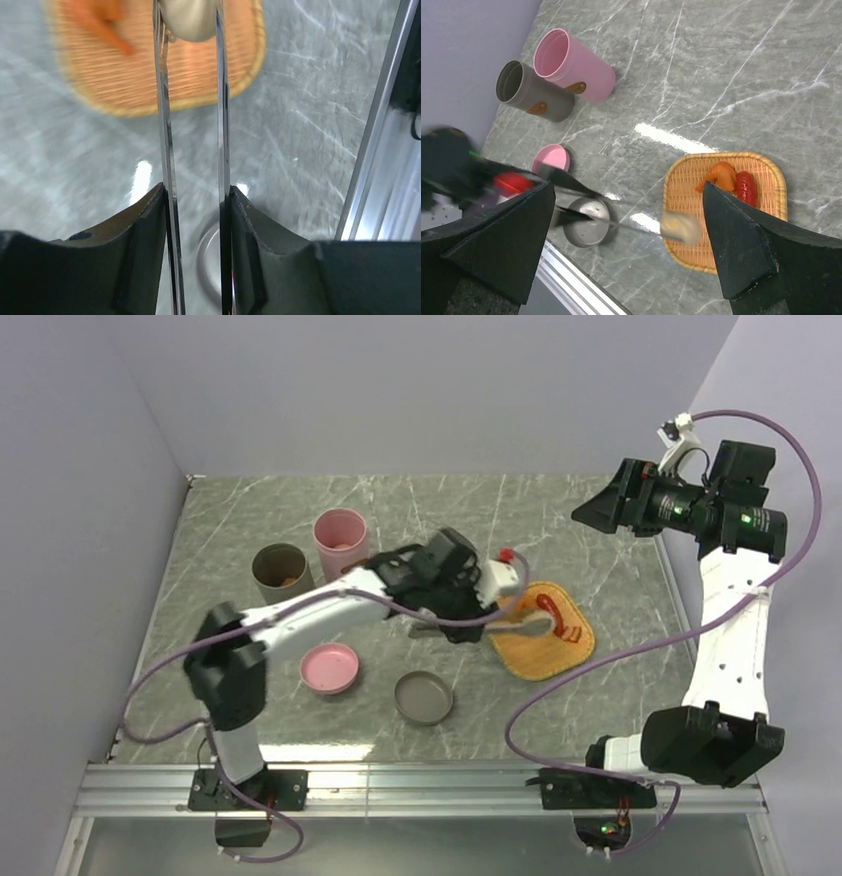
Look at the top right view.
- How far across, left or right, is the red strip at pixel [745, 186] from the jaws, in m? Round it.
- Best guess: 0.17 m right.
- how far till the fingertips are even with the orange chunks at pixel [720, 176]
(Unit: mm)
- 168 mm forward.
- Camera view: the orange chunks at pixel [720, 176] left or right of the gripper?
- Right, judging by the image.
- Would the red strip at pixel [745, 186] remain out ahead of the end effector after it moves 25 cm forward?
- no
